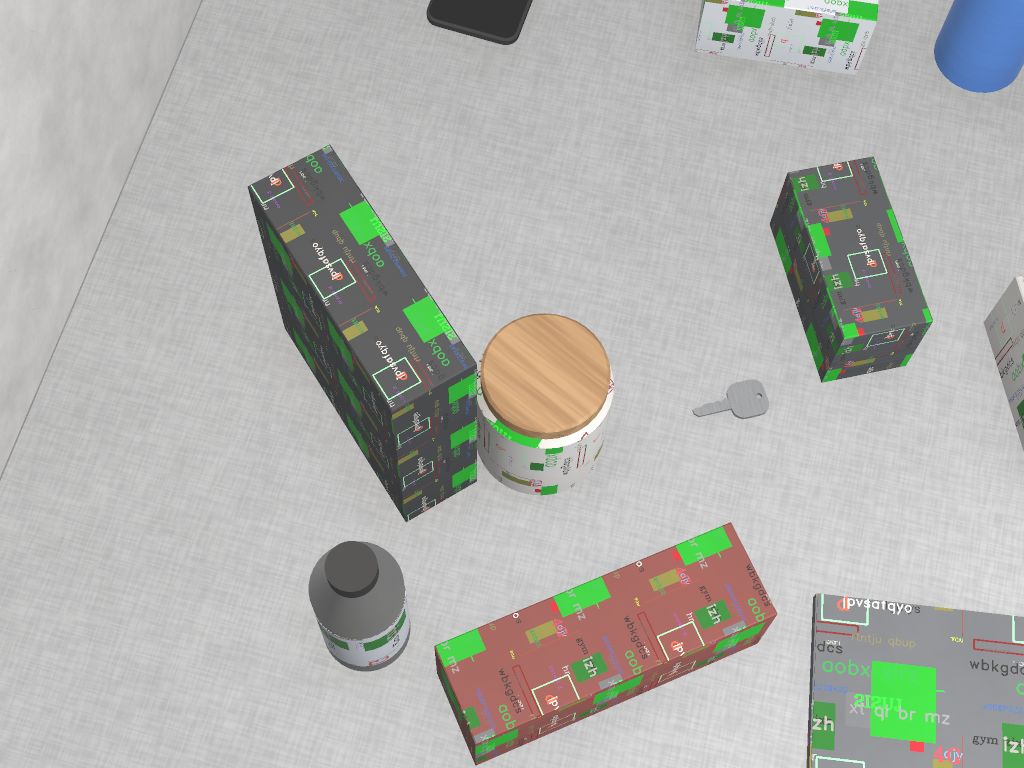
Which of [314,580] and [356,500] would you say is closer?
[314,580]

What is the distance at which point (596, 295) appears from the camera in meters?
1.122

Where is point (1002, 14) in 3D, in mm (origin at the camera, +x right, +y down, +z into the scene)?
(344, -259, 1111)

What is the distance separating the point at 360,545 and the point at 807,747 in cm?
32.1

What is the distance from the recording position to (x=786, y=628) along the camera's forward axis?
1030mm

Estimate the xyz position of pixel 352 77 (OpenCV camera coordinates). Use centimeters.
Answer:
(-12.0, -23.0, 119.0)

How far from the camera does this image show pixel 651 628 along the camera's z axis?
3.120ft

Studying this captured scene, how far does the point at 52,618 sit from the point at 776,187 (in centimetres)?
58.9

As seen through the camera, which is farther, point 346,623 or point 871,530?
point 871,530

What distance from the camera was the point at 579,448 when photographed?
3.255 feet

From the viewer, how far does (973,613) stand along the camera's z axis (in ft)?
3.363

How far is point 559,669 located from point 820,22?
0.518 metres

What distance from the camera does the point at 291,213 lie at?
91.9 cm

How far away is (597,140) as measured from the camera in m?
1.172

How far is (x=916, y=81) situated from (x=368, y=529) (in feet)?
1.765

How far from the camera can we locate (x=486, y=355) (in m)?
0.977

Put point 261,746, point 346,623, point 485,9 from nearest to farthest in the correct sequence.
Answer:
point 346,623 → point 261,746 → point 485,9
